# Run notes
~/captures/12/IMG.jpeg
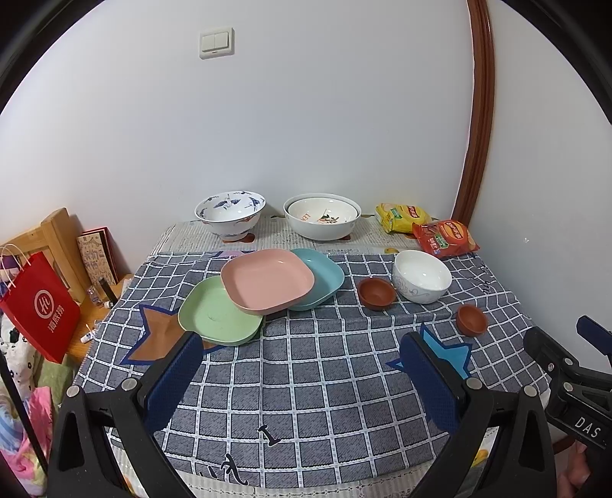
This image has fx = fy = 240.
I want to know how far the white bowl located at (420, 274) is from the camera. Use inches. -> 17.5
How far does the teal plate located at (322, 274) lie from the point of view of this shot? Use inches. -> 18.4
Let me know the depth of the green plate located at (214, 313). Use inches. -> 15.0
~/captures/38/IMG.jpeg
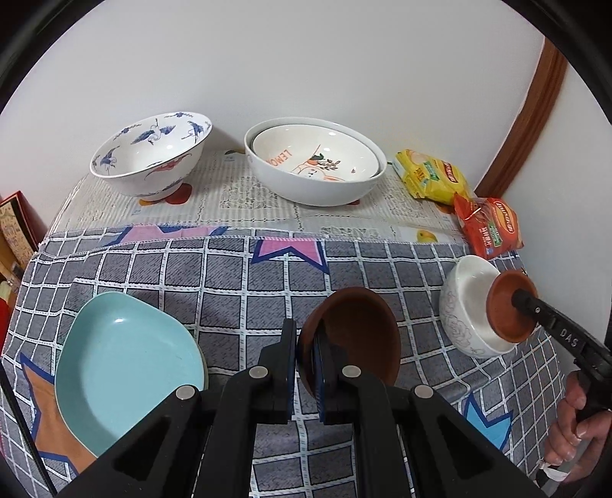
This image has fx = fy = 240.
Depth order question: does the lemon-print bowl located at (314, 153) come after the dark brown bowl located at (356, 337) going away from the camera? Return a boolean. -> true
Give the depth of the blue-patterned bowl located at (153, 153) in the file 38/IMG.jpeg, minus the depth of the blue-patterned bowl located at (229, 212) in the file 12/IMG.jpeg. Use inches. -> -13.1
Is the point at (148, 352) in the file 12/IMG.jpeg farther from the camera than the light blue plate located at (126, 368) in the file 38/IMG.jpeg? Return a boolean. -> true
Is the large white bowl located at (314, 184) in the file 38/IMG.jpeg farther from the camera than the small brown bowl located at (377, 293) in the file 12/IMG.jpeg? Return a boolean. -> false
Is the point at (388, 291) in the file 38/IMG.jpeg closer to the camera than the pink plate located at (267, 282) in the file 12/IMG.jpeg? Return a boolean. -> true
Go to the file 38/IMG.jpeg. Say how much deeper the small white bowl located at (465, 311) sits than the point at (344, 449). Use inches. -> 1.2
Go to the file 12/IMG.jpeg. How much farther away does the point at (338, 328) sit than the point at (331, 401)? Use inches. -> 3.3
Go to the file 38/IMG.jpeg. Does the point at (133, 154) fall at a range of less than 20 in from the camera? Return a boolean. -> true
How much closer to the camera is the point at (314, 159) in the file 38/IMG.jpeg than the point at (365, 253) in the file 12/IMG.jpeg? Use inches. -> 6.6
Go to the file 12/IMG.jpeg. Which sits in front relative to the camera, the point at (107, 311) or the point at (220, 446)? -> point at (220, 446)
